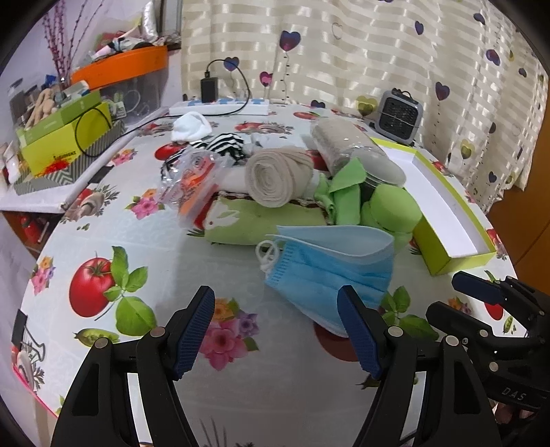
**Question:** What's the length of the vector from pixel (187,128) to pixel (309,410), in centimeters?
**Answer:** 39.0

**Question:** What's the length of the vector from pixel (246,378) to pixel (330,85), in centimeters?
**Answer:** 66.6

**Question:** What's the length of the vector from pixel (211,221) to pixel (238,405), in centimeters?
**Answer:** 14.5

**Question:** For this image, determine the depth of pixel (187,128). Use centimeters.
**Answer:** 29.8

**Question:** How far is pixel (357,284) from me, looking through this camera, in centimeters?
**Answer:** 13.1

